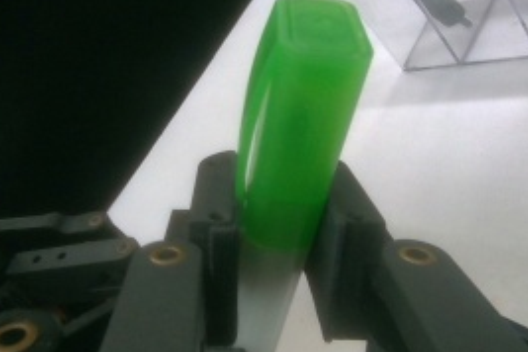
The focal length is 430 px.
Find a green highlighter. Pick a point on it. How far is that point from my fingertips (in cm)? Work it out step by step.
Where the fingertips would meet: pixel (264, 181), depth: about 11.2 cm
Green highlighter: pixel (313, 56), depth: about 6.7 cm
Forward = object depth - fingertip depth = 6.7 - 11.2 = -4.5 cm
Right of the fingertips: about 0.4 cm
Down from the fingertips: about -2.2 cm
Total distance = sqrt(forward^2 + right^2 + down^2) = sqrt((-4.5)^2 + 0.4^2 + (-2.2)^2) = 5.0 cm
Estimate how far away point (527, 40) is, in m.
0.209
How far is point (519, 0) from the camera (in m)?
0.192
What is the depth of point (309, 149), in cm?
7.4
